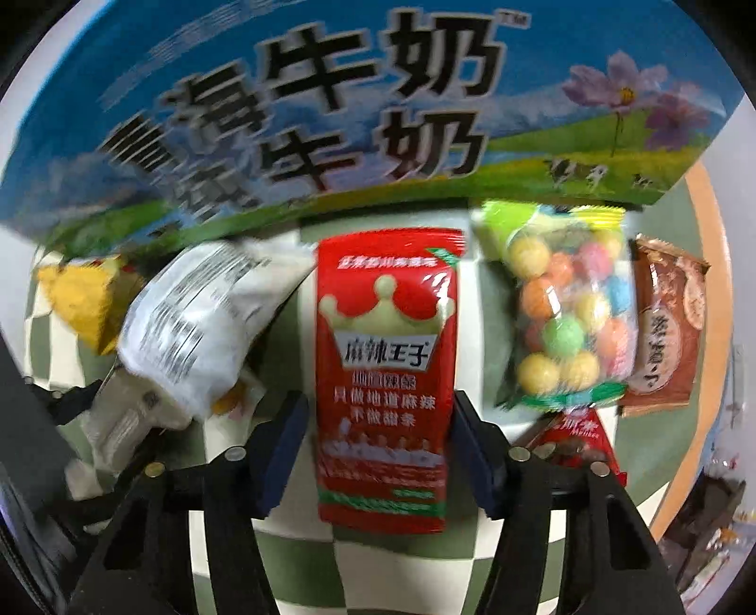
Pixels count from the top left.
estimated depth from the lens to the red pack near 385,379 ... 105 mm
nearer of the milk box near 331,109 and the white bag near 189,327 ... the milk box
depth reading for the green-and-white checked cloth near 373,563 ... 120 mm
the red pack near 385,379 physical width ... 53 mm
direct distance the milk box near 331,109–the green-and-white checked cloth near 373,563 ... 203 mm
